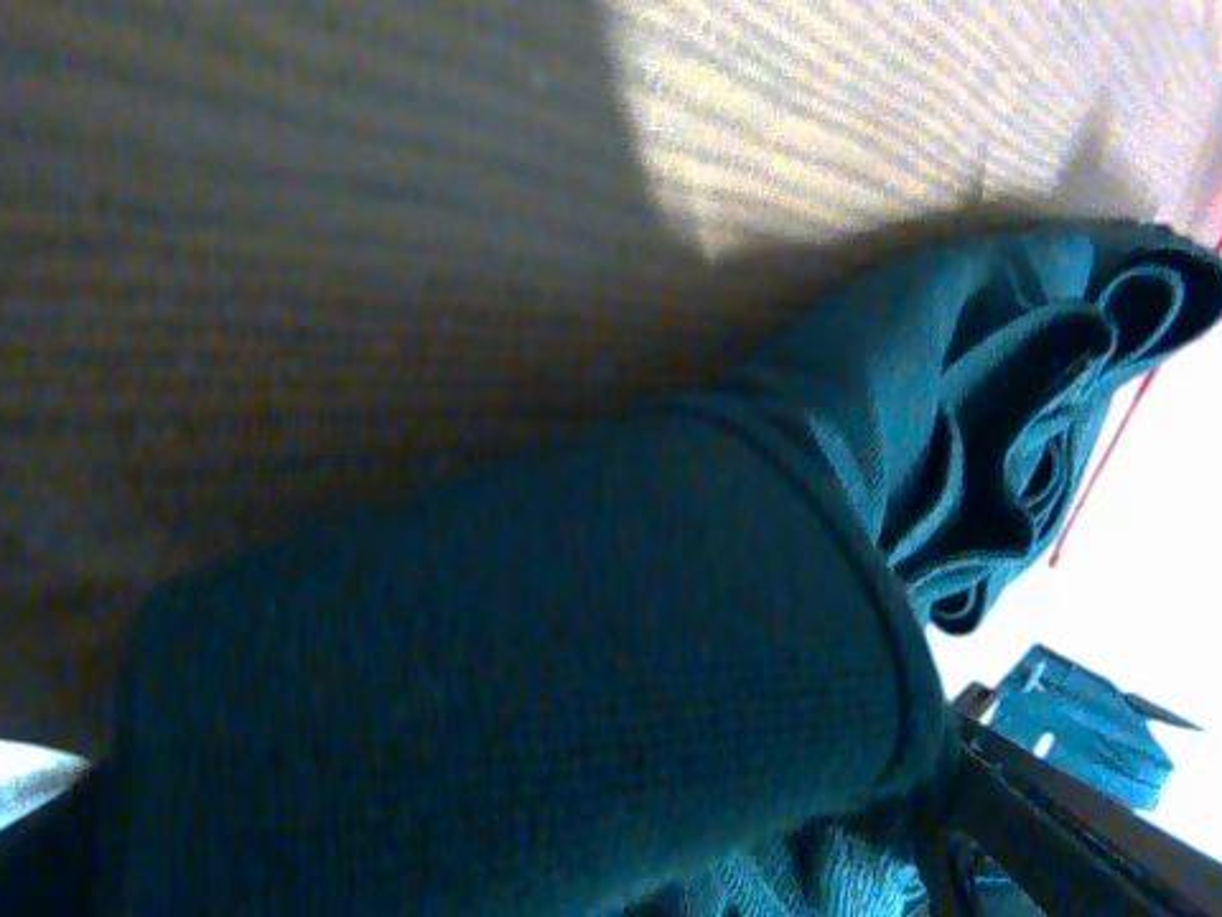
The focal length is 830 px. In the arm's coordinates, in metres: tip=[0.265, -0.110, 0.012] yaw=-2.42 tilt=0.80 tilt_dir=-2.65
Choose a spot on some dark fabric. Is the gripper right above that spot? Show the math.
Dark fabric: pixel (561, 638)
Going straight down, the gripper lands at: (408, 621)
Error right in the image ≈ -0.004 m
Error up in the image ≈ 0.025 m (as if seen from straight overhead; perspective puts the point's pixel below the landing spot)
Image right, in the arm's axes = (cos(yaw), sin(yaw)) = (cos(-2.42), sin(-2.42)) = (-0.751, -0.661)
Image up, in the arm's axes = (-sin(yaw), cos(yaw)) = (0.661, -0.751)
Move = error right × image right + error up × image up = -0.004 × (-0.751, -0.661) + 0.025 × (0.661, -0.751) = (0.020, -0.016) m
New position = tip + move = (0.265, -0.110) + (0.020, -0.016) = (0.285, -0.126) m
Distance to move = √(0.020² + (-0.016)²) = 0.026 m
Lined up (within 0.02 m)? 0.026 ≥ 0.02, so no
